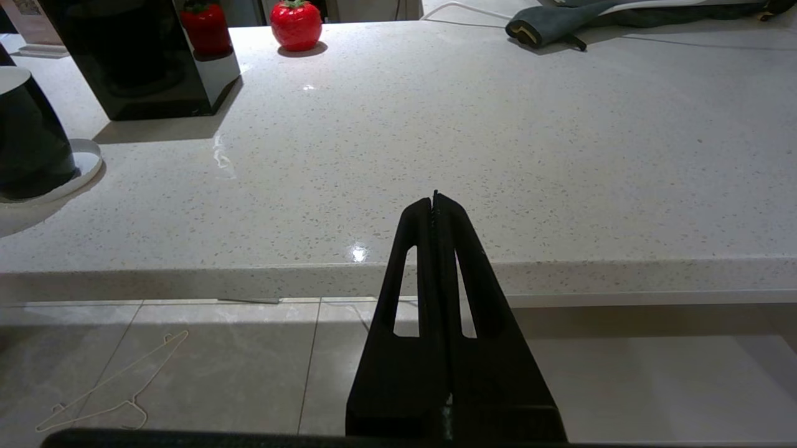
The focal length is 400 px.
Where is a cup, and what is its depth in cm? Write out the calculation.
Location: (37, 162)
Endpoints: (38, 86), (38, 195)
Span in the image = 195 - 86 = 109 px
Physical span ≈ 9.5 cm
Depth = focal length · physical span / span in the image = 400 · 9.5 / 109 = 34.9 cm
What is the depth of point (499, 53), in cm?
53.4
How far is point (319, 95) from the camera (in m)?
0.479
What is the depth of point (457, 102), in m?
0.446
